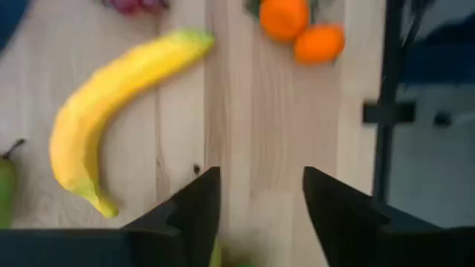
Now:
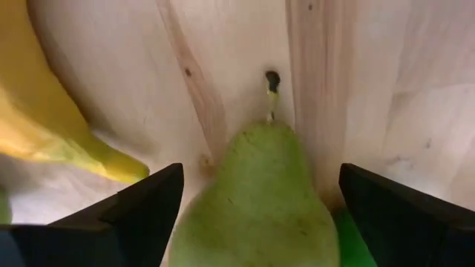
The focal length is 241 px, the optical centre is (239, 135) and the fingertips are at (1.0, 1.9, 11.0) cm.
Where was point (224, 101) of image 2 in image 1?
[171, 179]
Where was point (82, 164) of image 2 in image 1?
[89, 196]
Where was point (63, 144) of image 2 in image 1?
[88, 183]
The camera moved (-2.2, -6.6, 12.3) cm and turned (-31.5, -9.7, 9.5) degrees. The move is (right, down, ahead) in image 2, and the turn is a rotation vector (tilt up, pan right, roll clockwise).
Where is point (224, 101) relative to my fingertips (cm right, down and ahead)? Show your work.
Same point in image 1: (171, 179)
Lens distortion: small
Without the rotation = (171, 179) rotated by (31.5, 9.7, -9.5) degrees = (209, 51)
Shift in y = 51 − 101 = -50 px
Pixels from centre = 51 − 135 = -84 px
Depth = (focal length × move down − pixels from centre × move ahead) / shift = (241 × (-6.6) − (-84) × 12.3) / (-50) = (-1590.6 − (-1033.2)) / (-50) = -557.4 / (-50) = 11.1 cm
Right of the camera = (x − centre x) × depth / focal length = (224 − 239) × 11.1 / 241 = -0.7 cm
Down from the camera = (y − centre y) × depth / focal length = (101 − 135) × 11.1 / 241 = -1.6 cm
Offset = (right, down, depth) − fingertips = (-0.7, -1.6, 11.1) − (1.0, 1.9, 11.0) = (-1.7, -3.5, 0.1) cm
Between the fingers? no
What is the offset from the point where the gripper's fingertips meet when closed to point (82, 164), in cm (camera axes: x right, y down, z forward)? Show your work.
Same point in image 1: (89, 196)
Lens distortion: small
Without the rotation = (89, 196) rotated by (31.5, 9.7, -9.5) degrees = (142, 80)
Shift in y = 80 − 164 = -84 px
Pixels from centre = 80 − 135 = -55 px
Depth = (focal length × move down − pixels from centre × move ahead) / shift = (241 × (-6.6) − (-55) × 12.3) / (-84) = (-1590.6 − (-676.5)) / (-84) = -914.1 / (-84) = 10.9 cm
Right of the camera = (x − centre x) × depth / focal length = (82 − 239) × 10.9 / 241 = -7.1 cm
Down from the camera = (y − centre y) × depth / focal length = (164 − 135) × 10.9 / 241 = 1.3 cm
Offset = (right, down, depth) − fingertips = (-7.1, 1.3, 10.9) − (1.0, 1.9, 11.0) = (-8.1, -0.6, -0.1) cm
Between the fingers? no
